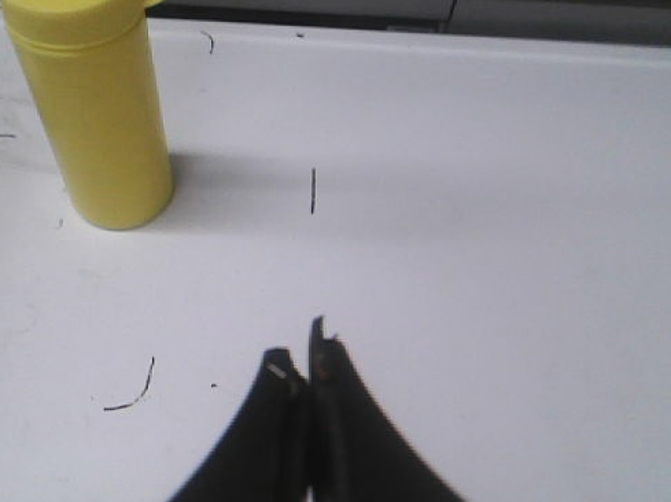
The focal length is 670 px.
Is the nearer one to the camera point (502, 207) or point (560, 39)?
point (502, 207)

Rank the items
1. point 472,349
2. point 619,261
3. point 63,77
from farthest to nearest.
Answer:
1. point 619,261
2. point 472,349
3. point 63,77

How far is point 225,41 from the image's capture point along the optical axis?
512 mm

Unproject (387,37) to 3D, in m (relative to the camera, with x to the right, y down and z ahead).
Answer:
(0.041, -0.169, 0.530)

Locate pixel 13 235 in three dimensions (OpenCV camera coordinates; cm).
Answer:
(-19.3, -0.9, 39.5)

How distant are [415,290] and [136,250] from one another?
0.550 ft

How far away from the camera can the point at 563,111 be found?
0.501 m

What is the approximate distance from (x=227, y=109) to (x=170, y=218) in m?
0.103

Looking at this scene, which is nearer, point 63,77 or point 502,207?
point 63,77

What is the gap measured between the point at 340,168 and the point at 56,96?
0.197 meters

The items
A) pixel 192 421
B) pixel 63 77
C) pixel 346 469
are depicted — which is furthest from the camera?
pixel 192 421

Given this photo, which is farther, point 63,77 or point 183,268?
point 183,268

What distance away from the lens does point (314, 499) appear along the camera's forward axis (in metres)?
0.101

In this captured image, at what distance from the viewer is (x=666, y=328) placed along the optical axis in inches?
16.00

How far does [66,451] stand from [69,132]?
0.519ft

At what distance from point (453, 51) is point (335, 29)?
9.5 cm

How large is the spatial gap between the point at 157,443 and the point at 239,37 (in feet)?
1.035

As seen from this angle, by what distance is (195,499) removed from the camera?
0.071m

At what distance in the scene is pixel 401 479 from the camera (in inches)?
2.97

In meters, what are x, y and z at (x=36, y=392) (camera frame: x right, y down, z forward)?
(-0.154, 0.073, 0.347)

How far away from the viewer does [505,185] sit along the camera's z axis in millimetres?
457

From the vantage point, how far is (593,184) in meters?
0.464

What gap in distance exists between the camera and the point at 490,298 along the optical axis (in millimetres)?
406
